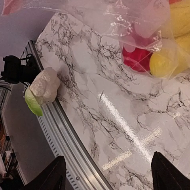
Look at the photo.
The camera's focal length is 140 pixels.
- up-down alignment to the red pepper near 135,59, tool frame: 4.3 centimeters up.
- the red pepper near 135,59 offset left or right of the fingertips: 4.8 centimeters to the right.
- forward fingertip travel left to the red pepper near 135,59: 15.9 centimeters.
